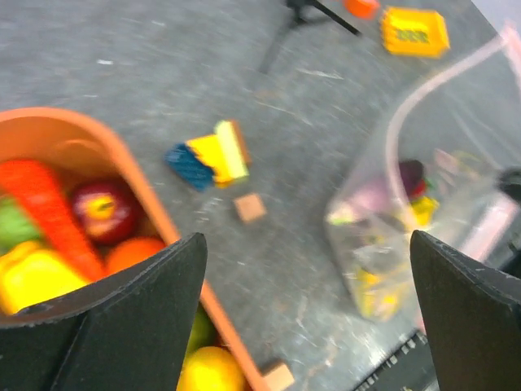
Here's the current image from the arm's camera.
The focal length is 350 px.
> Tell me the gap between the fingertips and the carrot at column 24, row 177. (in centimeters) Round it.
Approx. 31 centimetres.
